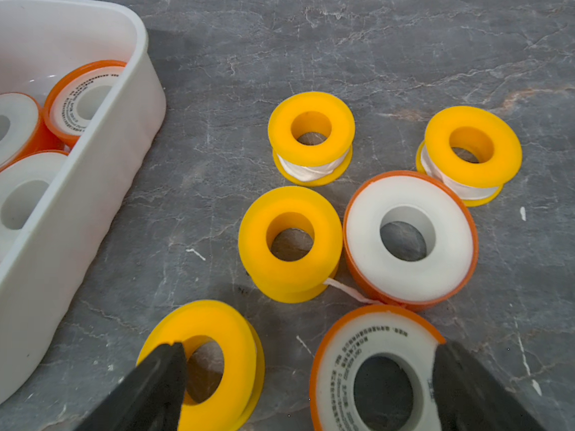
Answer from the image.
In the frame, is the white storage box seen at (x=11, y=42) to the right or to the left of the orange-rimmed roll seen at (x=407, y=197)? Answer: left
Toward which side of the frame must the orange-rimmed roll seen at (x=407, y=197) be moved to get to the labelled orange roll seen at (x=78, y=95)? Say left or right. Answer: left
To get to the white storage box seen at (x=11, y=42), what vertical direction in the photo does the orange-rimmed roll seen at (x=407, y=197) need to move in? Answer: up
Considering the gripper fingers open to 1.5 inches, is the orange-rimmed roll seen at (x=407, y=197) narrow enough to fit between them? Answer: no
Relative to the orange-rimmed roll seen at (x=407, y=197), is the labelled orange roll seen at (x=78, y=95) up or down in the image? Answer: up
